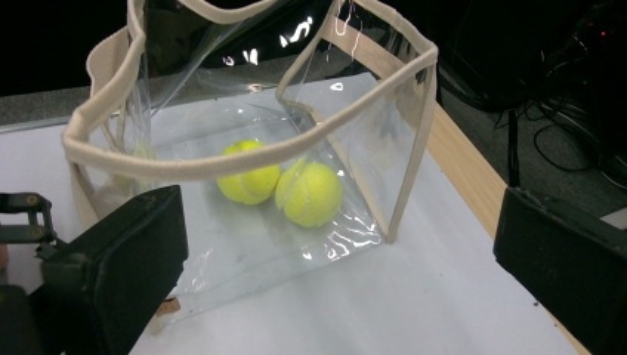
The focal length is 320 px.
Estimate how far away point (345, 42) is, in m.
0.34
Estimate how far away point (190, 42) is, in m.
0.27
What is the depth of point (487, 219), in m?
0.40
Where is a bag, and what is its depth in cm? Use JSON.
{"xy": [299, 77], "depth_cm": 38.4}
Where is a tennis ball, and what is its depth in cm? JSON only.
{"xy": [308, 195], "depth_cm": 30.0}
